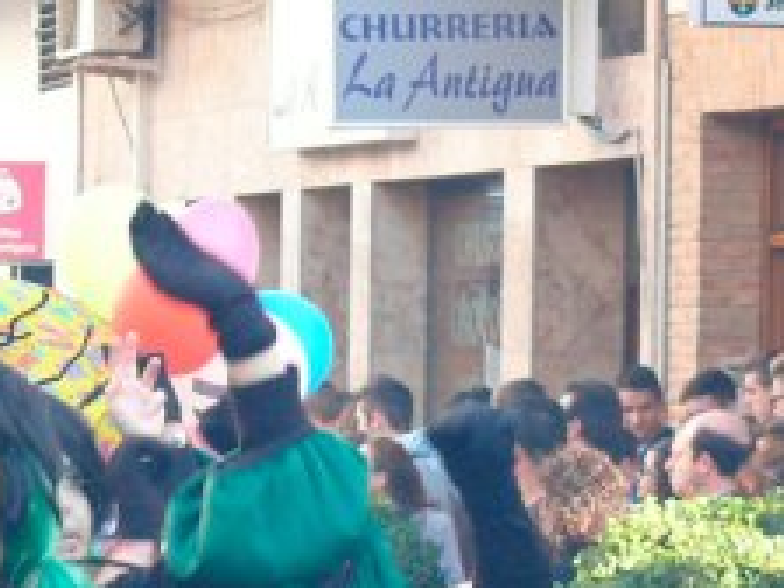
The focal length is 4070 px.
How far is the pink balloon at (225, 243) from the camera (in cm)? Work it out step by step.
Edge pixels: (172, 212), (258, 275)
True size ≈ 17.8 cm
Size in the image = √((258 − 172)² + (275 − 212)²) = 107 px
Distance from the camera = focal length × true size ÷ size in the image = 4070 × 17.8 ÷ 107 = 677.1 cm
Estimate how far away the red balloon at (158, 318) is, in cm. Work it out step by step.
Edge pixels: (119, 295), (212, 361)
True size ≈ 17.8 cm
Size in the image = √((212 − 119)² + (361 − 295)²) = 114 px
Distance from the camera = focal length × true size ÷ size in the image = 4070 × 17.8 ÷ 114 = 635.5 cm
